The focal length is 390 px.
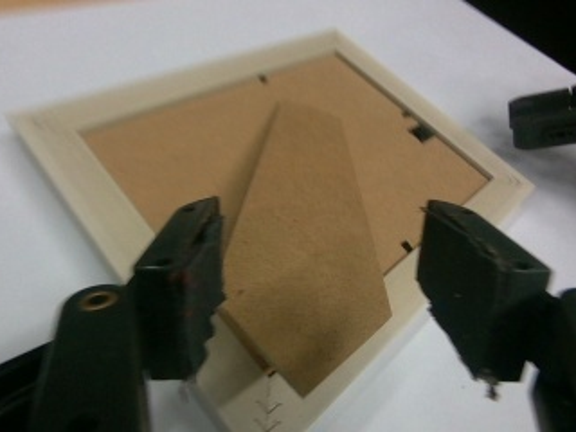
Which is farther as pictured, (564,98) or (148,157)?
(564,98)

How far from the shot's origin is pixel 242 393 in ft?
0.477

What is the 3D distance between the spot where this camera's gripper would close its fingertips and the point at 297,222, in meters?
0.051

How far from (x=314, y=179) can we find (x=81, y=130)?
124mm

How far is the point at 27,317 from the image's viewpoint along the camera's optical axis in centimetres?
16.0

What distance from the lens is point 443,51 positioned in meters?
0.398

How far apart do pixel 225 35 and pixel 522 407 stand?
1.051 feet

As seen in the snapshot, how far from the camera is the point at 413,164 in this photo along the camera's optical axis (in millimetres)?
254

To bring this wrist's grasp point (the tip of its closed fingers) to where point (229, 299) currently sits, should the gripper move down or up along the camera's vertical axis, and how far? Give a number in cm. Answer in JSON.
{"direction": "down", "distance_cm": 2.8}

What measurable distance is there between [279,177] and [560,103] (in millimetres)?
234

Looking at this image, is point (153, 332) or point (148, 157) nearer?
point (153, 332)

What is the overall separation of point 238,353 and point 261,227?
5.0 centimetres

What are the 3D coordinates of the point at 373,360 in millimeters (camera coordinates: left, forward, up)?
(-40, 183, -68)

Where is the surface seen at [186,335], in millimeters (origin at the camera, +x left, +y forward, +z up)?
(19, 74, -23)

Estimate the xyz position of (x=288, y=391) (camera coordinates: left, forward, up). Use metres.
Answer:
(0.000, 0.151, -0.068)

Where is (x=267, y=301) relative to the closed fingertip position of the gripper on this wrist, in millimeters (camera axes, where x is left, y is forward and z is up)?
(11, 14, -31)

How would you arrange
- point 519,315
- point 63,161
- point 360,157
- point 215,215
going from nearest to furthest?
point 519,315 < point 215,215 < point 63,161 < point 360,157

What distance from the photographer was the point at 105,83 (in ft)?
0.824

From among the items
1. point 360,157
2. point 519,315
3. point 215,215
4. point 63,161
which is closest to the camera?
point 519,315

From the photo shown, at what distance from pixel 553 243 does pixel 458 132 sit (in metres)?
0.100

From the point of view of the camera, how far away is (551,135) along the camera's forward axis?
0.264m

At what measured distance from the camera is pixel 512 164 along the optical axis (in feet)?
1.015

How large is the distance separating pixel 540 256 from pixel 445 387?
0.416 ft

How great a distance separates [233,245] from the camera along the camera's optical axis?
0.141m

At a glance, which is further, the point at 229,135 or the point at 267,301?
the point at 229,135

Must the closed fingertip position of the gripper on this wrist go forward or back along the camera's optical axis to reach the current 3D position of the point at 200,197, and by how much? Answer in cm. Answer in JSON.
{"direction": "forward", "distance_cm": 9.1}

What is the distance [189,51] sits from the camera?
0.965 feet
